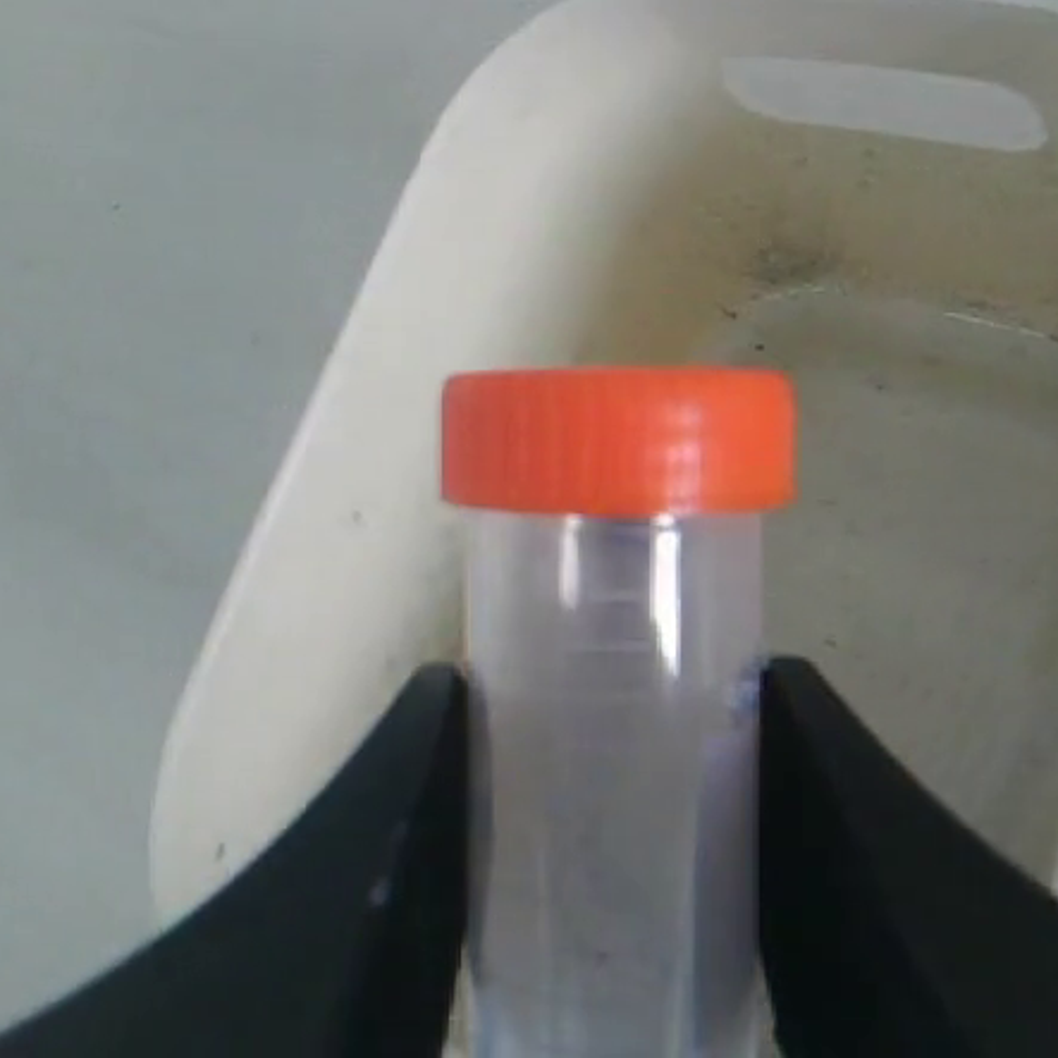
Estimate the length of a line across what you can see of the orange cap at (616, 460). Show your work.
True span ≈ 1.2 cm
Endpoints: (616, 519), (618, 368)
Apparent span = √((618 − 616)² + (519 − 368)²) = 151 px
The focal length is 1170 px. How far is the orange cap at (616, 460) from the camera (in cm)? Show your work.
Depth = focal length × true span ÷ apparent span = 1170 × 1.2 ÷ 151 = 9.3 cm
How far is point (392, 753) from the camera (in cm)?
9.1
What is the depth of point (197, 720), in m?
0.256
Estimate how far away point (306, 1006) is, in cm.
6.2
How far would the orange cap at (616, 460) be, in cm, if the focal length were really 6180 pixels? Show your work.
Depth = focal length × true span ÷ apparent span = 6180 × 1.2 ÷ 151 = 49.1 cm
